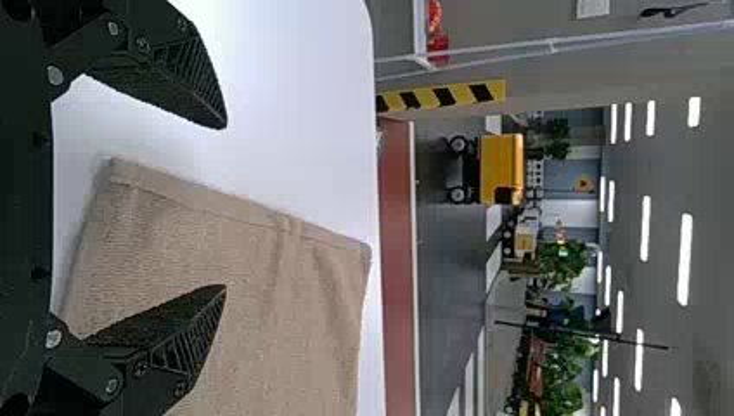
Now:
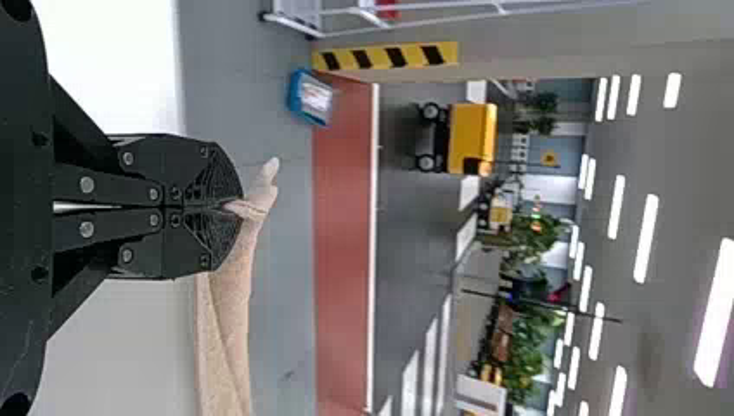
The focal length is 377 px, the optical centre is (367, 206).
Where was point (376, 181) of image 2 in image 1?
[415, 215]
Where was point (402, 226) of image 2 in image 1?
[438, 259]
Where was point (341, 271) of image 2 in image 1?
[390, 307]
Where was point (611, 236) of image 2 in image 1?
[644, 258]
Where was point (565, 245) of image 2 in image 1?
[592, 270]
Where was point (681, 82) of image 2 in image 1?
[700, 104]
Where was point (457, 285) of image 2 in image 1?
[490, 317]
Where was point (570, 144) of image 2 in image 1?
[585, 167]
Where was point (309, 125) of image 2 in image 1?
hidden
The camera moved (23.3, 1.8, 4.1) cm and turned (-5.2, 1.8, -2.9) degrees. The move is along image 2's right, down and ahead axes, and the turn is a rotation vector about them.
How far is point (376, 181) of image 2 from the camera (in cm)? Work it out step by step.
Match in image 1: (415, 215)
Lens distortion: small
Without the rotation = (415, 215) rotated by (5.2, -1.8, 2.9) degrees = (403, 183)
Parallax in x = 403 - 376 = 27 px
Pixels from centre = 403 - 367 = 36 px
Depth = (focal length * move right - pixels from centre * move ahead) / parallax = (377 * 23.3 - 36 * 4.1) / 27 = (8784.1 - 147.6) / 27 = 8636.5 / 27 = 319.9 cm
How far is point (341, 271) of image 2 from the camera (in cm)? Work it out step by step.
Match in image 1: (390, 307)
Lens distortion: small
Without the rotation = (390, 307) rotated by (5.2, -1.8, 2.9) degrees = (374, 272)
Parallax in x = 374 - 341 = 33 px
Pixels from centre = 374 - 367 = 7 px
Depth = (focal length * move right - pixels from centre * move ahead) / parallax = (377 * 23.3 - 7 * 4.1) / 33 = (8784.1 - 28.7) / 33 = 8755.4 / 33 = 265.3 cm
